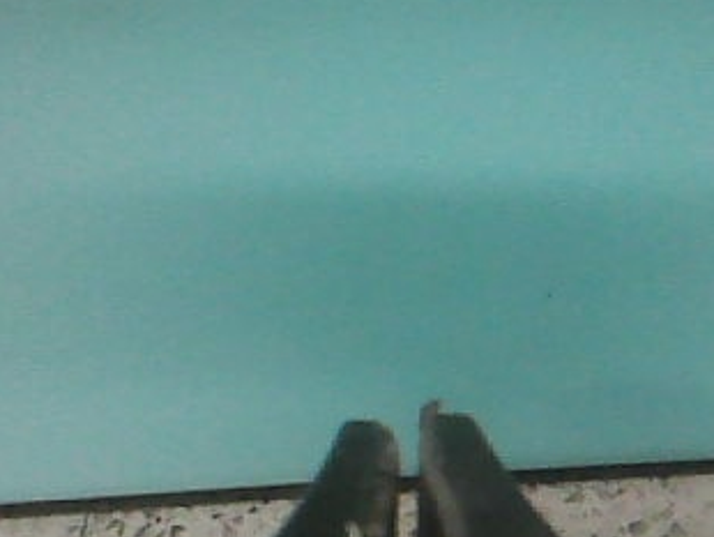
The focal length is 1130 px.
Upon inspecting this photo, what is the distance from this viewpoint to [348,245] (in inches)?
5.66

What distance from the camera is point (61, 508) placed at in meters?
0.18

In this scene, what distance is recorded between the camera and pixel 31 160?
0.13 metres

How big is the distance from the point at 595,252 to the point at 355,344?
35mm

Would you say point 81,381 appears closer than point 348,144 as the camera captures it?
No

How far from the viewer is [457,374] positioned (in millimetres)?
160

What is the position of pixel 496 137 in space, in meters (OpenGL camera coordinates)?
(0.017, 0.016, -0.133)

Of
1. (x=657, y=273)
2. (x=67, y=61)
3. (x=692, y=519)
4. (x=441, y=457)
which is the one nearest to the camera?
(x=441, y=457)

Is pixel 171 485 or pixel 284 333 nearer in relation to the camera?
pixel 284 333

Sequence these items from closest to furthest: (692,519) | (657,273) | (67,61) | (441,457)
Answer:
(441,457)
(67,61)
(657,273)
(692,519)

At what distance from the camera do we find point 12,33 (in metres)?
0.12

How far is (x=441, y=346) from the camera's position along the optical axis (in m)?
0.16

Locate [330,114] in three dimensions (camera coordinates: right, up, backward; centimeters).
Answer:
(-0.3, 1.8, -13.1)

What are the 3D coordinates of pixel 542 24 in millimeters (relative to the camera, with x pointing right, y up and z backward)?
(20, 27, -123)

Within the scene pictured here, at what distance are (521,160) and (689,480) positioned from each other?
0.07 meters

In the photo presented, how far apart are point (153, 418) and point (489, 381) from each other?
4.8 centimetres

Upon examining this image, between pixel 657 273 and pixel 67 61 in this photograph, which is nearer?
pixel 67 61

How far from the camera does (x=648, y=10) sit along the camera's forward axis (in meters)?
0.12

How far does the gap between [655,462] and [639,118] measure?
0.217ft

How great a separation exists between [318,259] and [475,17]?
0.128 ft

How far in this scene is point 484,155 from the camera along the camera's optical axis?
0.14 m

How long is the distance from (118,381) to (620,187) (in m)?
0.07

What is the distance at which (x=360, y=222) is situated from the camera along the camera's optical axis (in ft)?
0.46
